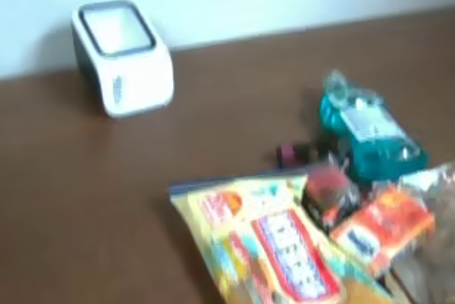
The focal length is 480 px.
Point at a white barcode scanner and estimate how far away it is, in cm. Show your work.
Position in the image: (121, 52)
Edges: (107, 2), (138, 112)
Span in the image = √((138 − 107)² + (112 − 2)²) = 114 px
Real span ≈ 13.8 cm
Distance = focal length × real span / span in the image = 480 × 13.8 / 114 = 58.1 cm
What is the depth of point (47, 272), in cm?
39.5
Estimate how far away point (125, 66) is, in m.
0.528
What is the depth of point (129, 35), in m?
0.550
